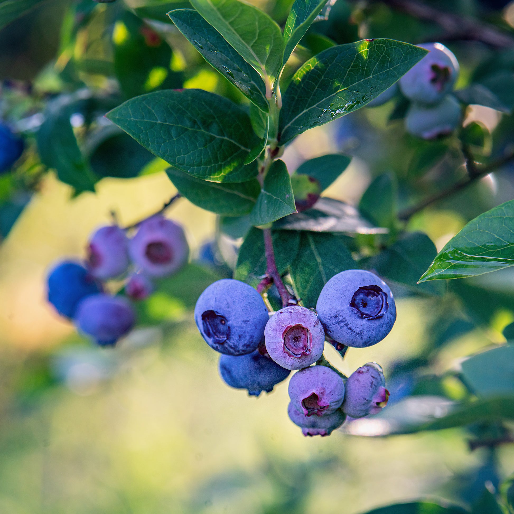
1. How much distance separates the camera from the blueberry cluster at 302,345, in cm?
13.0 centimetres.
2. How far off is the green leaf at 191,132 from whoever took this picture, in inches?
5.7 inches.
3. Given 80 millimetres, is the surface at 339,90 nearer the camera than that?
Nope.
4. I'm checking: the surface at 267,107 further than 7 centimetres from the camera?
Yep.
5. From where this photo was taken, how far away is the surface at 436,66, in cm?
17.2 centimetres.
